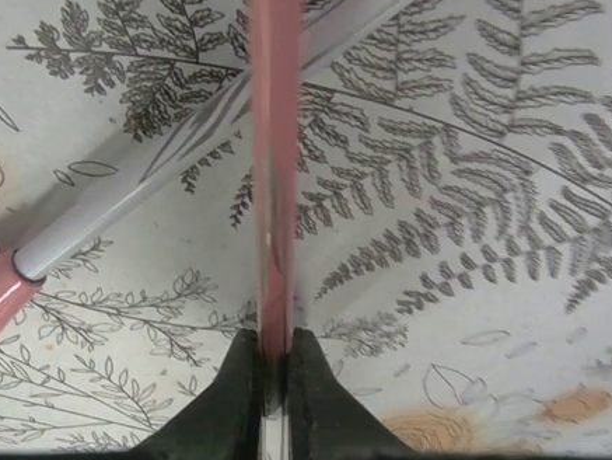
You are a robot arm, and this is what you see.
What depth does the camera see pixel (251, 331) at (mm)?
141
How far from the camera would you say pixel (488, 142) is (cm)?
12.2
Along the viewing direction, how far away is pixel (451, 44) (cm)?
10.7
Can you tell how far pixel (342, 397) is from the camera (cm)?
9.6
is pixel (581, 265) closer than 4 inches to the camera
no
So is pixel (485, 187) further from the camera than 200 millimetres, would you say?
no
